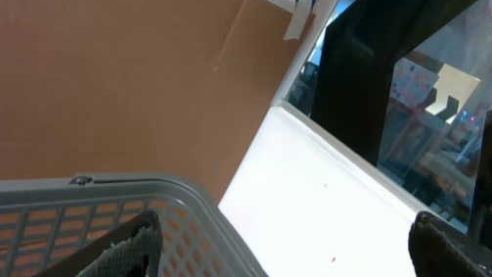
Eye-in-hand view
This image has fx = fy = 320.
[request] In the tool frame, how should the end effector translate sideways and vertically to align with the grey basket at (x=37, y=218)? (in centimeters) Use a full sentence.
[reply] To center the grey basket at (x=37, y=218) on the tool axis, the gripper moves 28.5 cm left and 19.4 cm down.
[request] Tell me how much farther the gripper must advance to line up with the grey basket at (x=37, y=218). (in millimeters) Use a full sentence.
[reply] Depth-wise, along the approach, the grey basket at (x=37, y=218) lies in front of the fingers by 204 mm.
